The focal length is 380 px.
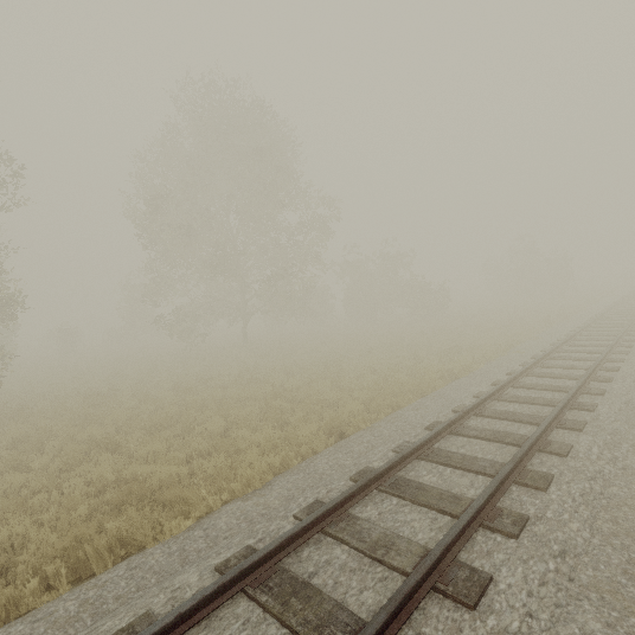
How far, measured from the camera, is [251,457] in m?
7.51

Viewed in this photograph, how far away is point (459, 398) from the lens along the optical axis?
9.81 metres

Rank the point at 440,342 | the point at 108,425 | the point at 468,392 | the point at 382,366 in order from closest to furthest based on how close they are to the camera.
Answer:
the point at 468,392 < the point at 108,425 < the point at 382,366 < the point at 440,342

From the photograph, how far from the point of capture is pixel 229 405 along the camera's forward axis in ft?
38.8

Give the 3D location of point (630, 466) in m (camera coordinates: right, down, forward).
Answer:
(4.90, 2.32, 6.03)

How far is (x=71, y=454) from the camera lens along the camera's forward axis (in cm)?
885

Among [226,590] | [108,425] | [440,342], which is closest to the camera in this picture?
[226,590]

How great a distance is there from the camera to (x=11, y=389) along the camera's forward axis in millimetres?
19916

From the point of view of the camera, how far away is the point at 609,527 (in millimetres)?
4715

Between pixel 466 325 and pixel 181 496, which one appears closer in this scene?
pixel 181 496

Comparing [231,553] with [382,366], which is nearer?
[231,553]

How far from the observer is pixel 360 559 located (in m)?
4.41

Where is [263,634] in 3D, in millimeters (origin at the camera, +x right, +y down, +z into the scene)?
(-499, 2925, 3583)

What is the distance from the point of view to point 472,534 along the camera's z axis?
4.52 meters

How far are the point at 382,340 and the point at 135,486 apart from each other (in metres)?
17.2

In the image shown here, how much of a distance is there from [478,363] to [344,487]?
10220 mm

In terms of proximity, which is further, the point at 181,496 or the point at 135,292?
the point at 135,292

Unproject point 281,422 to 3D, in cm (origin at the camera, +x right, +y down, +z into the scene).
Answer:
(-100, 290, 1059)

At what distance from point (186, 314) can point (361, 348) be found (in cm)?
1342

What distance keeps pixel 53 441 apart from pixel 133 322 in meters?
30.4

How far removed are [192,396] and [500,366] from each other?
10714mm
